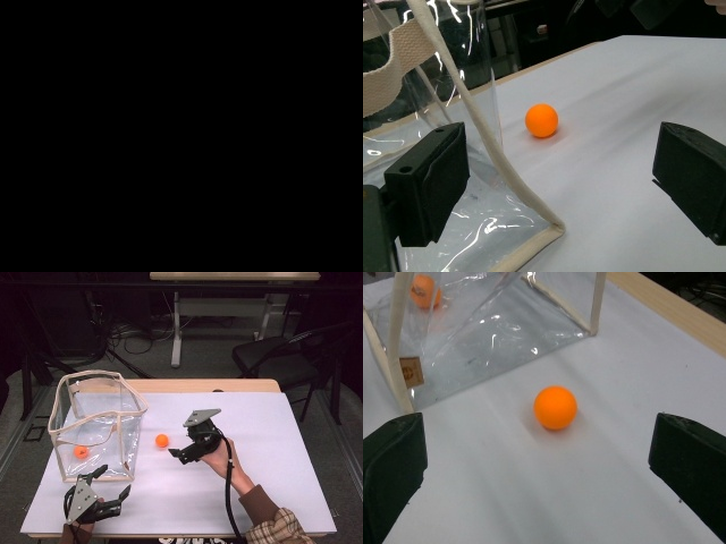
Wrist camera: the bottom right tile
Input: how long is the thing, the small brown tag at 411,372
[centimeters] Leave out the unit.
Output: 3
